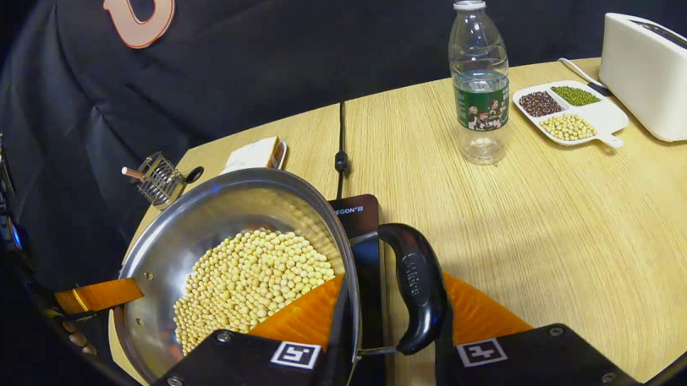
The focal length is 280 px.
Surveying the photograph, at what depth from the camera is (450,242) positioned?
9.79 inches

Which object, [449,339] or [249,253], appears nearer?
[449,339]

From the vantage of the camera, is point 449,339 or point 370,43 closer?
point 449,339

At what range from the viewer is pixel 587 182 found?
0.683 ft

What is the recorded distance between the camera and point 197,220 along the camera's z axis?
0.808 feet

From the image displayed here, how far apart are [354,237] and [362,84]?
43.0cm

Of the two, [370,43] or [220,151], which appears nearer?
[370,43]

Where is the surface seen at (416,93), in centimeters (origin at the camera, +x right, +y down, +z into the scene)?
(13.2, -20.8, 45.2)

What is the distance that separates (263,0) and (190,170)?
0.44 metres

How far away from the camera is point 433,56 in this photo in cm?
45.3

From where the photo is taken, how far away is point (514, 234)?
0.22 m

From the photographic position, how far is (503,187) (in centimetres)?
26.0

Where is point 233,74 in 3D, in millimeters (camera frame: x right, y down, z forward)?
(-255, -283, 510)

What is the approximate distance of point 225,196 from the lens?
0.774 feet

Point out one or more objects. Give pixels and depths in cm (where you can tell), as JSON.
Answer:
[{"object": "pot", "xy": [214, 220], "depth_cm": 24.9}, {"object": "black cable", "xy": [341, 135]}, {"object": "water bottle", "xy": [479, 80]}, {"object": "white toaster", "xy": [658, 76]}]

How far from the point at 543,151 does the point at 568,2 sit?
1.466ft

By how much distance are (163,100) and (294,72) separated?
392mm

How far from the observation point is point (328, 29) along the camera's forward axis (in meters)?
0.42
